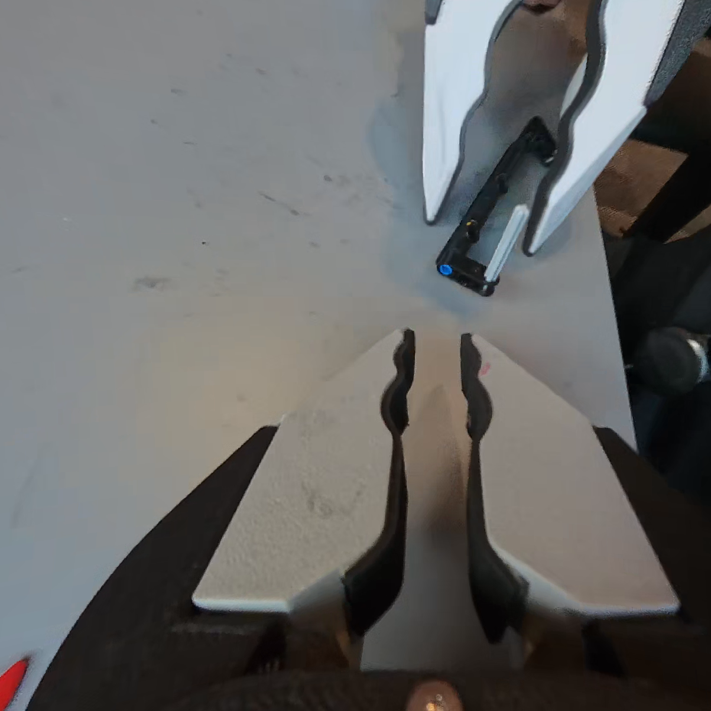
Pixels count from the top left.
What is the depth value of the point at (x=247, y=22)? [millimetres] ~215 mm.
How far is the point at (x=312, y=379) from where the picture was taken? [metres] ~0.16 m.
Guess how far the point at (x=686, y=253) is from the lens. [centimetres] ~24 cm.
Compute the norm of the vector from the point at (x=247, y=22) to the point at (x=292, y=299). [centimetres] ~13 cm.
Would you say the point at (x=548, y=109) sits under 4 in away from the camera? No.
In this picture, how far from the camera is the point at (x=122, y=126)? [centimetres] ~18 cm.
